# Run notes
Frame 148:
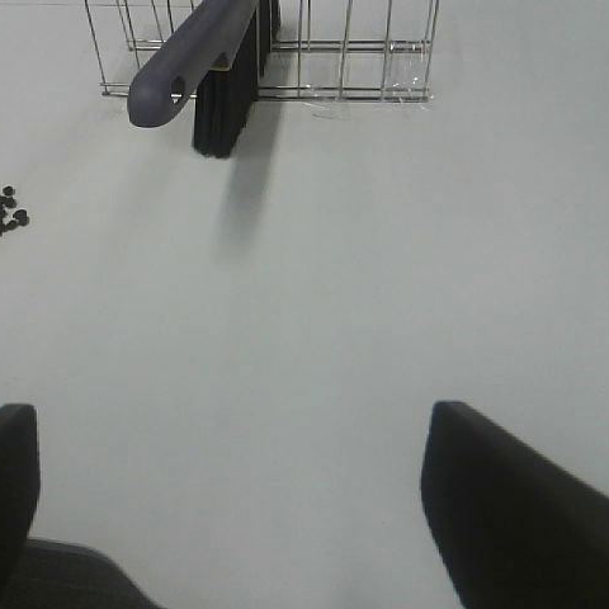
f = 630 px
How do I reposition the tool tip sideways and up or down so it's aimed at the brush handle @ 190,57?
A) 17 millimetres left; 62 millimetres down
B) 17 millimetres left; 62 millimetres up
B) 17 millimetres left; 62 millimetres up
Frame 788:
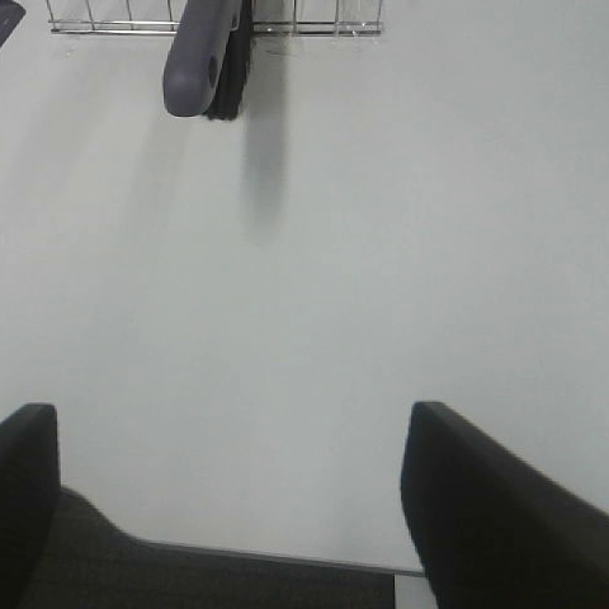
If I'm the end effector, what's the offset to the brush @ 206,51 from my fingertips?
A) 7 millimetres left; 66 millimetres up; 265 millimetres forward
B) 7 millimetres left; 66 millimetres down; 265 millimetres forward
A) 7 millimetres left; 66 millimetres up; 265 millimetres forward
